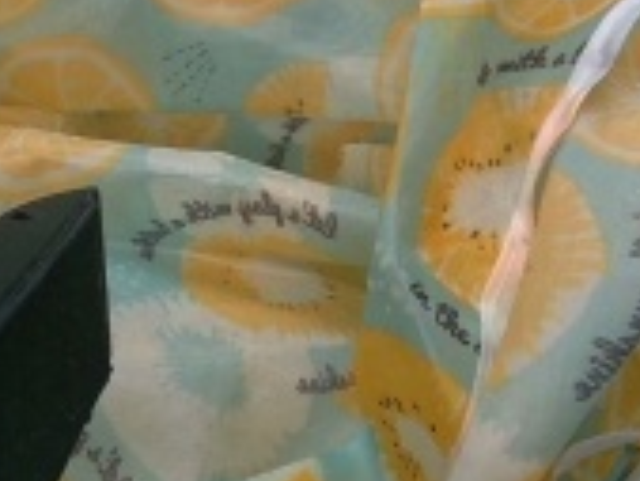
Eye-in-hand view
- depth of the point at column 138, row 274
- 17.5 centimeters.
- depth of the point at column 304, row 73
- 20.6 centimeters.
- depth of the point at column 426, row 100
- 14.8 centimeters.
- depth of the point at column 335, row 126
- 20.7 centimeters.
- depth of the point at column 85, row 225
- 8.9 centimeters.
- depth of the point at column 13, row 429
- 7.2 centimeters.
- Along the viewing direction, how far away is the point at column 221, row 312?
- 17.3 centimeters.
- Next, the distance between the point at column 13, row 429 and the point at column 335, row 126.
- 14.6 centimeters.
